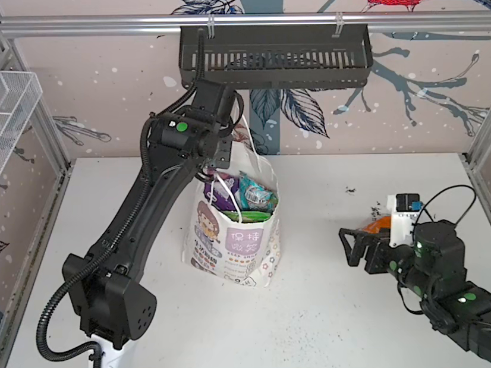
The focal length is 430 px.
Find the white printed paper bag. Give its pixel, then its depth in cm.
(245, 254), 84.5 cm
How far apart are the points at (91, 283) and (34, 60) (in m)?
0.68
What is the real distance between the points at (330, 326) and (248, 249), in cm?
26.0
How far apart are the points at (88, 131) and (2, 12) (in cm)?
35.4
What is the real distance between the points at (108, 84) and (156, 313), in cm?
68.9
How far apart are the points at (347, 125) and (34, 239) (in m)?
0.89
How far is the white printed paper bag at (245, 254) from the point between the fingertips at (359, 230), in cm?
22.6
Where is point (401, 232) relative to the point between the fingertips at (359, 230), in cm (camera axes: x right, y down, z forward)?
4.4, -0.6, -10.2
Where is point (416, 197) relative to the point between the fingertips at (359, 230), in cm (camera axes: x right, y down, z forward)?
6.7, -6.4, -10.9
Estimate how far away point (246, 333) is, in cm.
90.0
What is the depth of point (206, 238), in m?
0.87
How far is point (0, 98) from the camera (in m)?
0.92
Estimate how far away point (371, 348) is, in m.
0.89
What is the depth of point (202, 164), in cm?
62.6
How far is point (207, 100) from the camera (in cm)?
65.5
